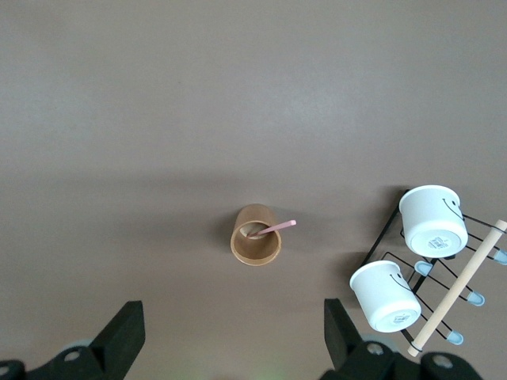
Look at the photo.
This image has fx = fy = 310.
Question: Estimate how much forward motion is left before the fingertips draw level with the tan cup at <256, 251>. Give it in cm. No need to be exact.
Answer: Roughly 38 centimetres.

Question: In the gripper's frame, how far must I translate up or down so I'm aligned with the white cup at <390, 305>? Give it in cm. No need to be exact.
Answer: Down by 15 centimetres.

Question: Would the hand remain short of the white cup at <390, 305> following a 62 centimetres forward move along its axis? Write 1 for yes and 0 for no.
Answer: 0

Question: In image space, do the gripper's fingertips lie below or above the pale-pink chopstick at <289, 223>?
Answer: Below.

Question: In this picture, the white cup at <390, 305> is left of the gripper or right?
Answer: Right.

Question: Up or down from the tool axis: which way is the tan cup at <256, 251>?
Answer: Down.

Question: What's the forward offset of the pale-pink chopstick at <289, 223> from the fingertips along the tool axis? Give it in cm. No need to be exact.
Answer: Roughly 31 centimetres.

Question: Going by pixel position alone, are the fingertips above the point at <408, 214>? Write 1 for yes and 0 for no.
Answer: 0.

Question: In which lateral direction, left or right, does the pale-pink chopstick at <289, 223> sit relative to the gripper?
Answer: Right.

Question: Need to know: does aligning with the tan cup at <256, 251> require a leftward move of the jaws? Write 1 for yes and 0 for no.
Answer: 0

